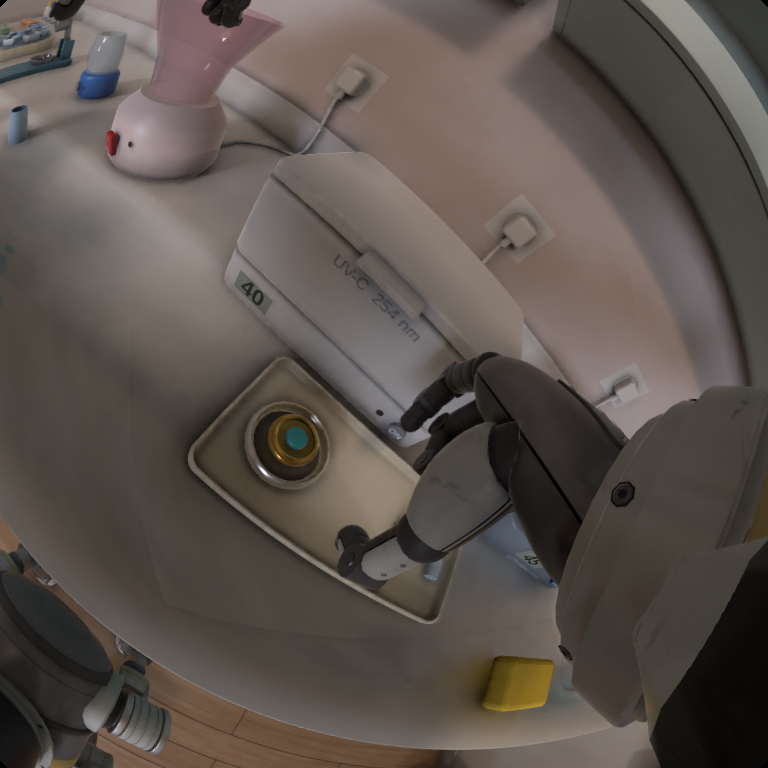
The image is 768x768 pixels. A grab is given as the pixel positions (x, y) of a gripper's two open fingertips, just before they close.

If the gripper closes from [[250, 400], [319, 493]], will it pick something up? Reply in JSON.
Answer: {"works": true}

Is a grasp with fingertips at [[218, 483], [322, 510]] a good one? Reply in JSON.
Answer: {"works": false, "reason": "slips"}

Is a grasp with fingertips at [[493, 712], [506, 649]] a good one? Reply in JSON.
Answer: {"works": true}

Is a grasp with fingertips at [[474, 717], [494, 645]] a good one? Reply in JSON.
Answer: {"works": false, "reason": "slips"}

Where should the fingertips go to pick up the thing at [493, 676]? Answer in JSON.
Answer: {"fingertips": [[504, 714], [520, 649]]}

